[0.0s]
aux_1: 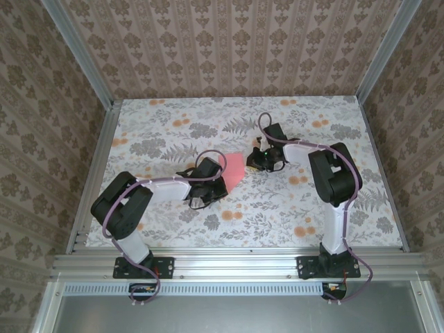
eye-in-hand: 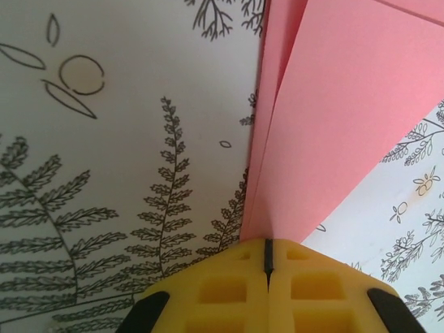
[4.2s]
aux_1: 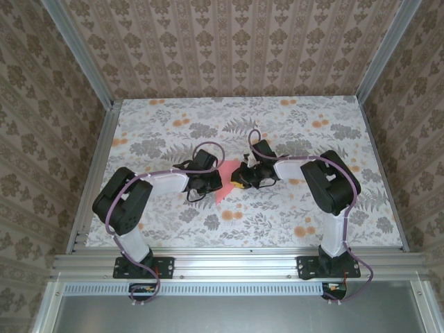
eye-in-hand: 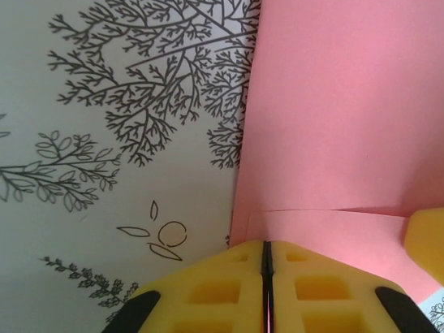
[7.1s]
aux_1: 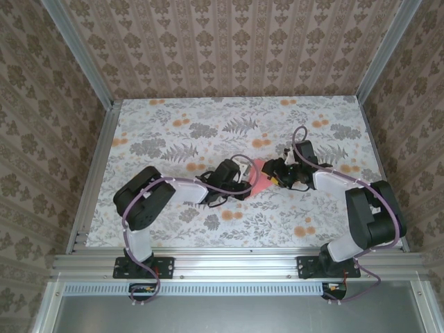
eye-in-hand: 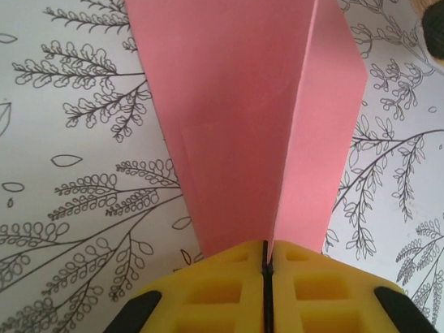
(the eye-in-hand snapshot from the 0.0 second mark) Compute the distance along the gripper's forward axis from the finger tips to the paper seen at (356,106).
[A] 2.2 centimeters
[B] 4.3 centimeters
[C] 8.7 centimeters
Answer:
A
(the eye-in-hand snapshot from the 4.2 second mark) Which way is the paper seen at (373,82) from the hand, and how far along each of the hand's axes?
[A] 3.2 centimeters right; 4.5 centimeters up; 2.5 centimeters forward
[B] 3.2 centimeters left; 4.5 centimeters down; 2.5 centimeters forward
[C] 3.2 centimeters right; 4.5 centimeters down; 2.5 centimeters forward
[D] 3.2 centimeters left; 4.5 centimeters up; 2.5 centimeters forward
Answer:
A
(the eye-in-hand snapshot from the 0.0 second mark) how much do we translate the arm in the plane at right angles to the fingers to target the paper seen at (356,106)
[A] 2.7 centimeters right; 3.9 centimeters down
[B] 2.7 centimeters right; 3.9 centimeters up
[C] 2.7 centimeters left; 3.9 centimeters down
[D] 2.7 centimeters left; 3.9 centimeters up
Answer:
B
